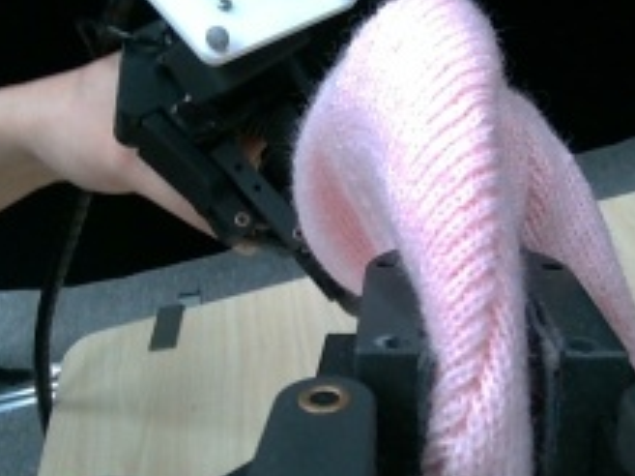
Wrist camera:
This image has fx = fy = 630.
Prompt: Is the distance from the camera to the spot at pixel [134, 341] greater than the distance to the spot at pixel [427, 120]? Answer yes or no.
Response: Yes

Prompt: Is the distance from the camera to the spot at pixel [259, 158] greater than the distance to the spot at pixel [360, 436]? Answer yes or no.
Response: Yes

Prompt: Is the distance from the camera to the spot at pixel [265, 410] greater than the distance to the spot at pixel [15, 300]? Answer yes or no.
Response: No

